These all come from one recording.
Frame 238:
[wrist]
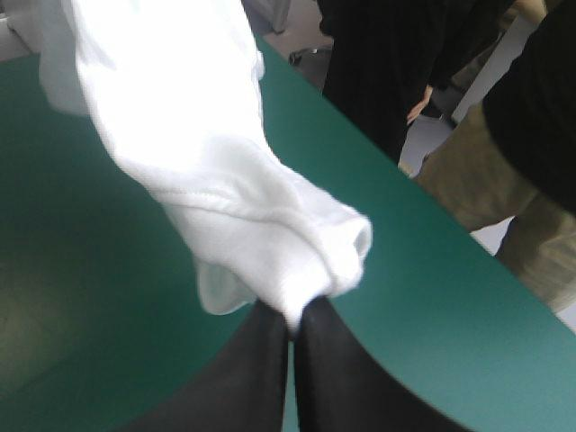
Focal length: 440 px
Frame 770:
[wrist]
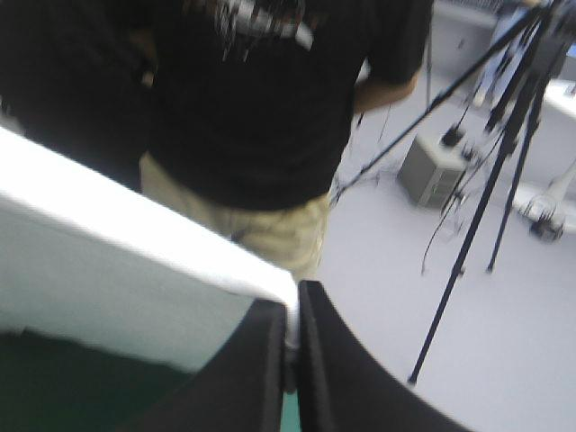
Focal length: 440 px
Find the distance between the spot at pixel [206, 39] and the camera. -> 52.6cm
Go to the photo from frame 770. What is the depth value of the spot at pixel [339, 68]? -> 55.5cm
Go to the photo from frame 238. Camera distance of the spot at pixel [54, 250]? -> 54.4cm
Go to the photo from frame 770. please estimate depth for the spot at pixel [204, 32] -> 52.1cm
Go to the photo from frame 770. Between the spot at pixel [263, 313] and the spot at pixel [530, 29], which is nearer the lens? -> The spot at pixel [263, 313]
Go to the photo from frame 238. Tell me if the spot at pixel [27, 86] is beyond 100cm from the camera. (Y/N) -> N
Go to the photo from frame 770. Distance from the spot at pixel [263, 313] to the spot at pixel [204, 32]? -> 48.4cm
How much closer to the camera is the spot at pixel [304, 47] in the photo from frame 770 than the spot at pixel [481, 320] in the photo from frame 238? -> 10.0cm
